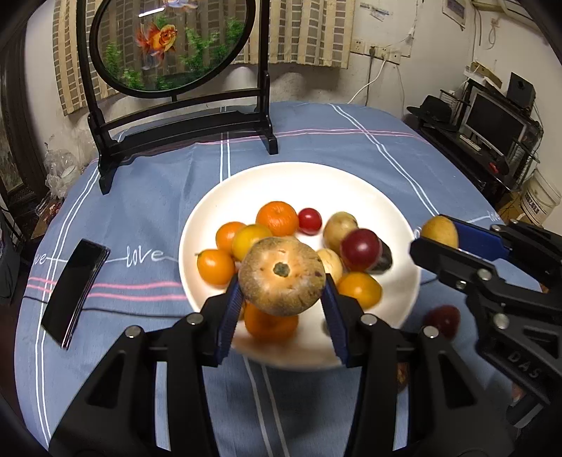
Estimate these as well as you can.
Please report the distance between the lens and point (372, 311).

Somewhere near 7.2 in.

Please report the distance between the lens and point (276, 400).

Somewhere near 5.3 in.

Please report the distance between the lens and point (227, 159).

Somewhere near 14.3 in.

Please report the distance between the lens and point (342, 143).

Somewhere near 15.5 in.

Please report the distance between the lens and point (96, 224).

Somewhere near 9.7 in.

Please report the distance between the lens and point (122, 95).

Somewhere near 27.4 in.

